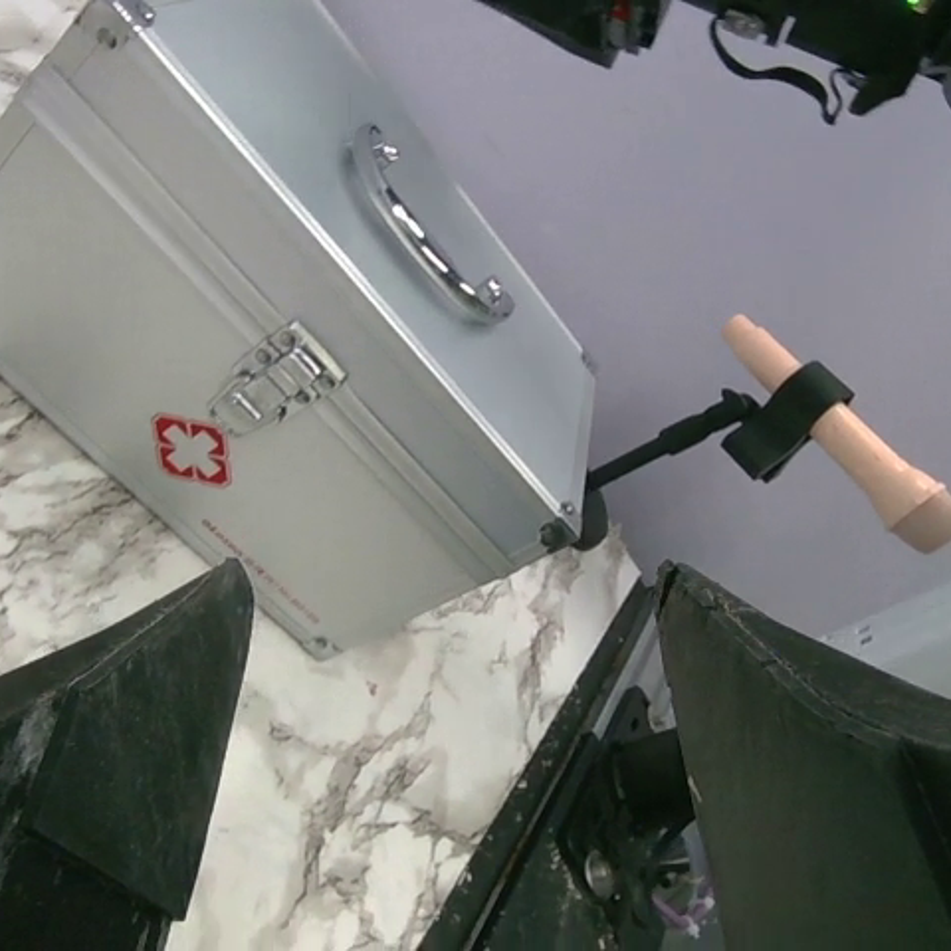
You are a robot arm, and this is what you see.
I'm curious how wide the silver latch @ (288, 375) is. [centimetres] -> Best guess: 2.8cm.
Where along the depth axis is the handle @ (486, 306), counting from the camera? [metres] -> 0.338m, roughly.
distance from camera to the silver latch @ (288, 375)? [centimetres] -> It's roughly 30.1cm from the lens.
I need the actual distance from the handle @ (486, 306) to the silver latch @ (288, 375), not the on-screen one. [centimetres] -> Best guess: 9.2cm.
